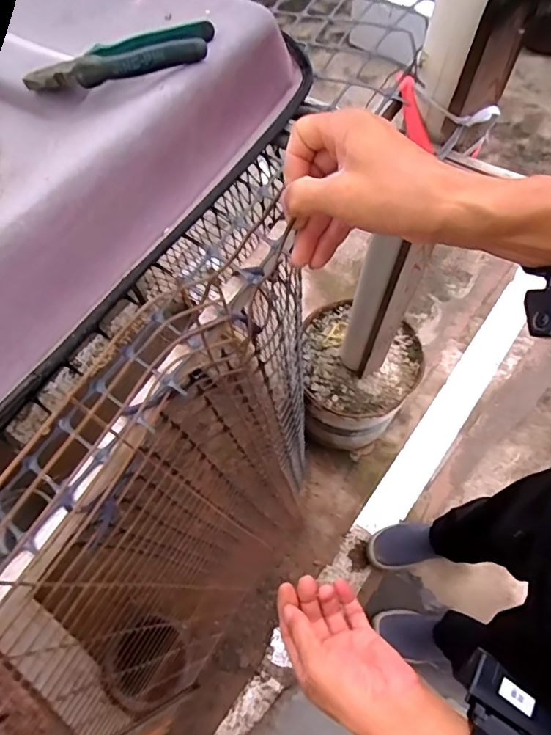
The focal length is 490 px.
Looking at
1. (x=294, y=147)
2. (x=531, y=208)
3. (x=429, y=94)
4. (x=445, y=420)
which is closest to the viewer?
(x=531, y=208)

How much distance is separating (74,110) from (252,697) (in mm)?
1218

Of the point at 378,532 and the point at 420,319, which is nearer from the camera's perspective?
the point at 378,532

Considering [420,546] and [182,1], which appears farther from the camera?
[420,546]

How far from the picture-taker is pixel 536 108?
1842 mm

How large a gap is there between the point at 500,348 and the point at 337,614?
1126 millimetres

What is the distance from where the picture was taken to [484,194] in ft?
0.914

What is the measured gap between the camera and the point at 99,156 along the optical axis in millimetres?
388

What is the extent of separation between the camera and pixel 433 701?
1.148 ft

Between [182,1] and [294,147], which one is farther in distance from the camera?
[182,1]

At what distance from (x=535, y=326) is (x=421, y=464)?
44.26 inches

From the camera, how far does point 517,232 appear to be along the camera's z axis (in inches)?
11.23

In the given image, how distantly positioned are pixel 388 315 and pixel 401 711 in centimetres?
62.3

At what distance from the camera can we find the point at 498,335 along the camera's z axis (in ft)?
4.547

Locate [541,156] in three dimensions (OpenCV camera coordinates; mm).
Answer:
(994, -786, 1831)

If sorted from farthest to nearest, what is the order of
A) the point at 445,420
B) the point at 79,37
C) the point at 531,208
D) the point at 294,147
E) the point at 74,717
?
the point at 445,420
the point at 74,717
the point at 79,37
the point at 294,147
the point at 531,208

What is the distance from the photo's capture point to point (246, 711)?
1124mm

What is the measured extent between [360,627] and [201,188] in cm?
41.3

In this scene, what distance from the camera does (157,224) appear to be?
16.41 inches

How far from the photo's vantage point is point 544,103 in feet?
6.074

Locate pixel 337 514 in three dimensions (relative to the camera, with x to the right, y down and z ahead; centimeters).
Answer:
(16.3, 38.7, 129.1)

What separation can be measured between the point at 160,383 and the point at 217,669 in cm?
105.3

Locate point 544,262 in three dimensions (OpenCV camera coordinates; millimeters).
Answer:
(170, -66, 311)
